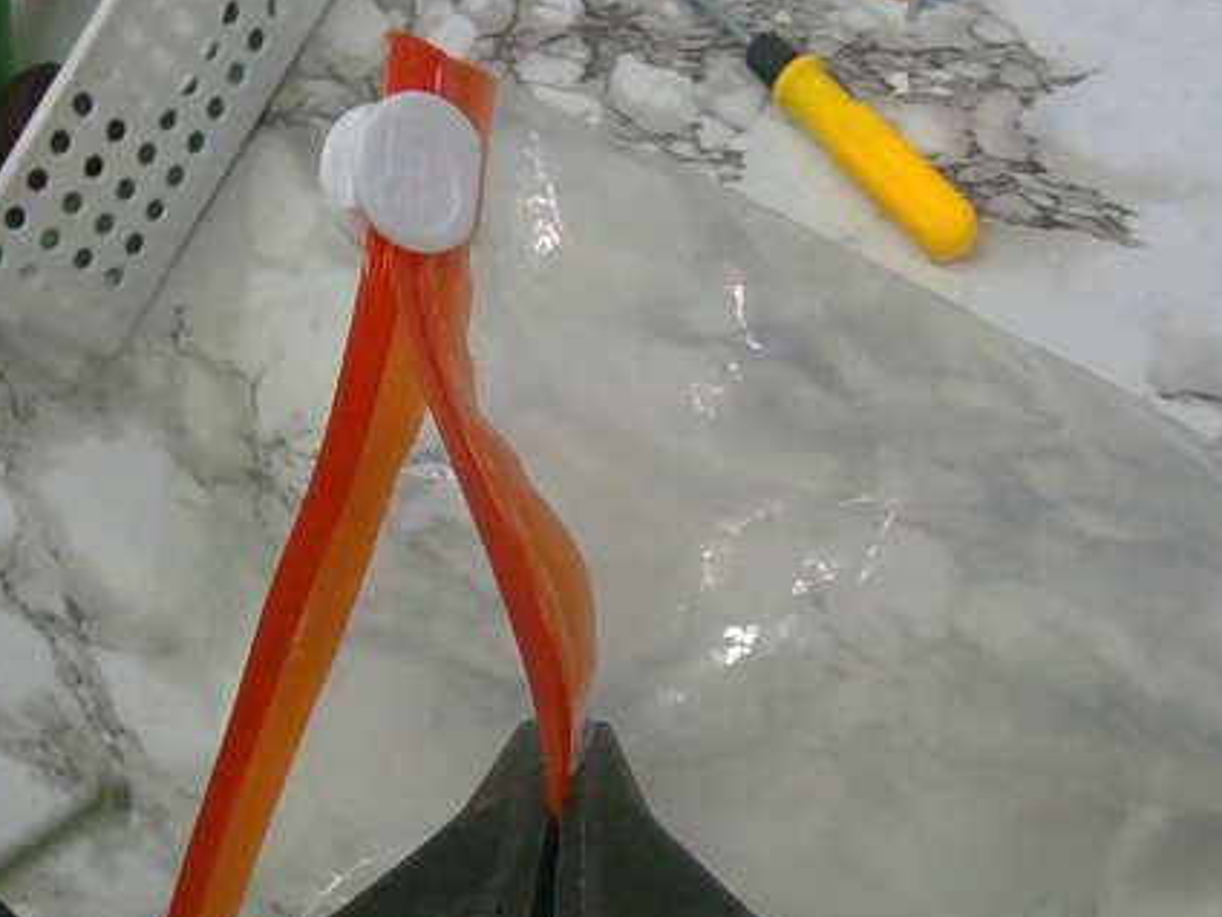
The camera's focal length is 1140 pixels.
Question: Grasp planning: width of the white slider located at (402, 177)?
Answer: around 16 mm

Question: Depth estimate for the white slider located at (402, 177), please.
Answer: around 112 mm

